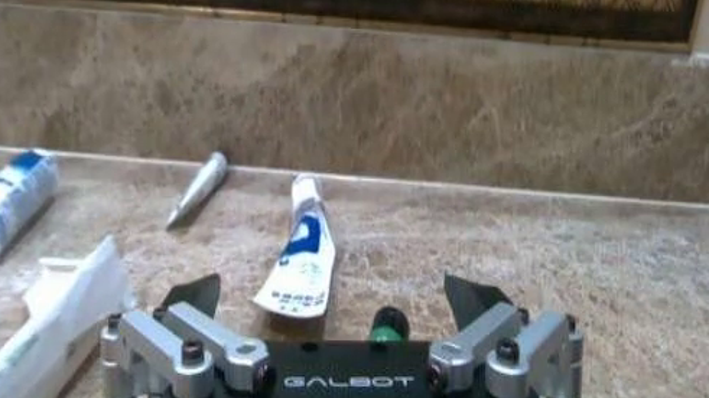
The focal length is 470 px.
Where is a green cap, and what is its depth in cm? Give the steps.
Pixel: (386, 323)
Edges: (373, 323), (409, 323)
Apparent size = 409 − 373 = 36 px
Real size ≈ 2.2 cm
Distance from the camera = focal length × real size ÷ apparent size = 470 × 2.2 ÷ 36 = 28.7 cm
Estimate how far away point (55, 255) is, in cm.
37.3
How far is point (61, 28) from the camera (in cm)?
49.6
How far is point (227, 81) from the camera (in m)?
0.50
